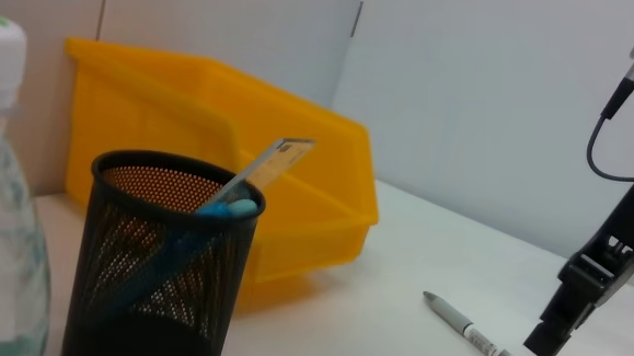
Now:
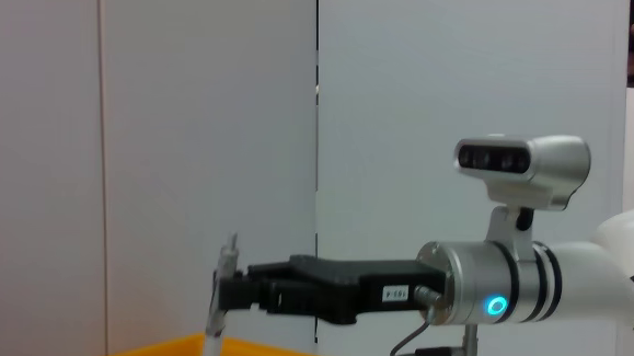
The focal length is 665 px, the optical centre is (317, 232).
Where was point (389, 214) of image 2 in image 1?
[455, 0]
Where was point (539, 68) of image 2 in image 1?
out of view
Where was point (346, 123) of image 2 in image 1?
out of view
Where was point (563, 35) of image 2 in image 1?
out of view
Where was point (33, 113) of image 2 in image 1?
out of view
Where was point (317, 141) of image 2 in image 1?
out of view
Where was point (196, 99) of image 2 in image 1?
out of view
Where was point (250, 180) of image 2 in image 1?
out of view
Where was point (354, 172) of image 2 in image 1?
out of view
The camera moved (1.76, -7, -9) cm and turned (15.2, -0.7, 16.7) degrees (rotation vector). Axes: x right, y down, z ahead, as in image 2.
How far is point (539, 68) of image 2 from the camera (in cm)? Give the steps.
Same point in image 1: out of view, so can't triangulate
Estimated depth ≈ 83.7 cm
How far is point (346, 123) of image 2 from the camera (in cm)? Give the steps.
Same point in image 1: out of view, so can't triangulate
Estimated depth ≈ 93.7 cm
